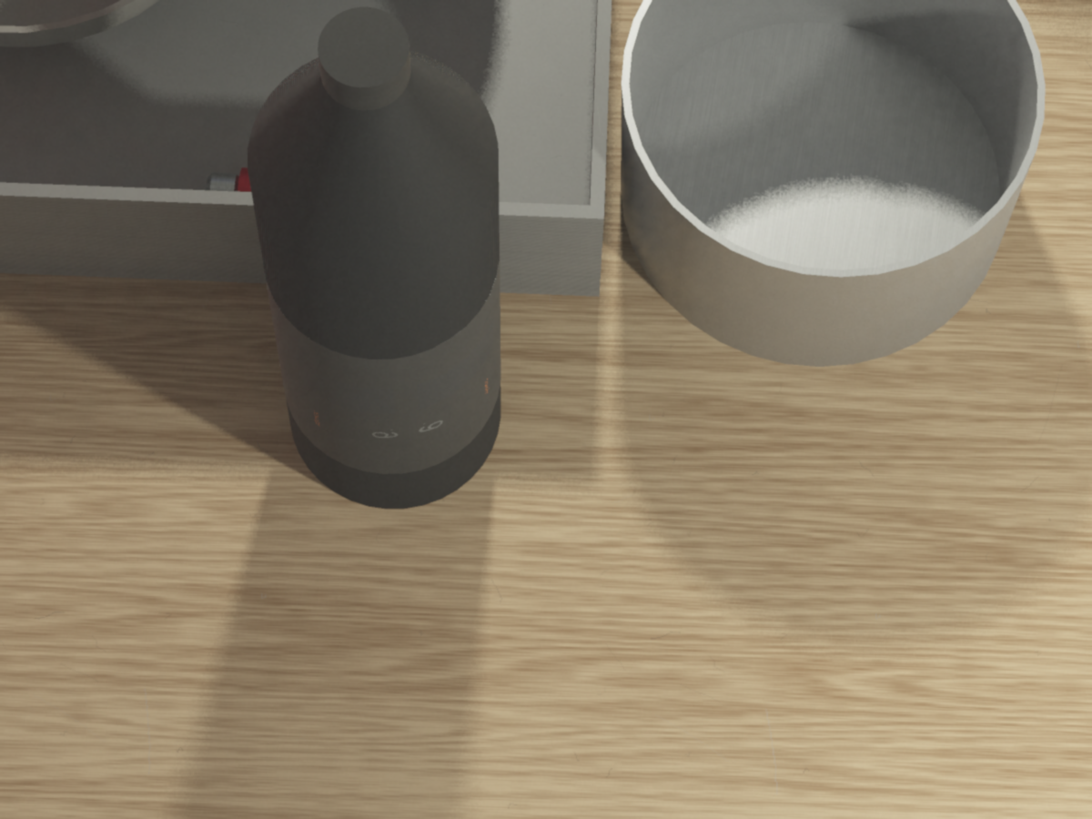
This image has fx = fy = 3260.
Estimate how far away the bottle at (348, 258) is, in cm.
118.8
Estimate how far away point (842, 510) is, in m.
1.337
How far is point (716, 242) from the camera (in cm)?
128.0
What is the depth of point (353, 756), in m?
1.295
